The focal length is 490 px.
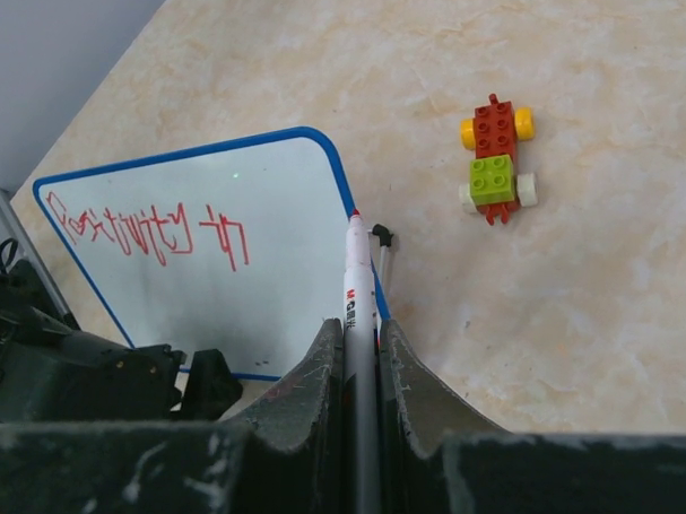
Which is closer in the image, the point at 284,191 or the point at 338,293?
the point at 284,191

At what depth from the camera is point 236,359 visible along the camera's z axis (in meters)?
0.44

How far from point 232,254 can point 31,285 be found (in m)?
0.48

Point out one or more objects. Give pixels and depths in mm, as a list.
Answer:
- small brick car (496, 159): 378 mm
- white marker (358, 296): 147 mm

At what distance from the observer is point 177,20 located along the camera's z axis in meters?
0.77

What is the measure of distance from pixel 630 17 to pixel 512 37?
10.3 cm

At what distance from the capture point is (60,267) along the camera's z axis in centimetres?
70.2

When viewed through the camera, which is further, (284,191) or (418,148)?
(418,148)

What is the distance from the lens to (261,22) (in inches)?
26.31

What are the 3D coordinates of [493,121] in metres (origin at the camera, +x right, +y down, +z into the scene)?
(0.130, -0.117, 0.413)

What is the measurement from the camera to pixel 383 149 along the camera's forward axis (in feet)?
1.63

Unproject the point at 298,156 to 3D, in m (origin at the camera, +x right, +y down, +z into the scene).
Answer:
(-0.026, -0.061, 0.301)

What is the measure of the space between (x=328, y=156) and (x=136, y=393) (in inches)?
6.63

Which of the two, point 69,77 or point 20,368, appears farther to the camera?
point 69,77

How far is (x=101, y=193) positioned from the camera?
39.2cm

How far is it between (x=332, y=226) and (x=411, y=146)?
0.659 feet

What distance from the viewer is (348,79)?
1.817ft

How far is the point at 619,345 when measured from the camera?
0.34 metres
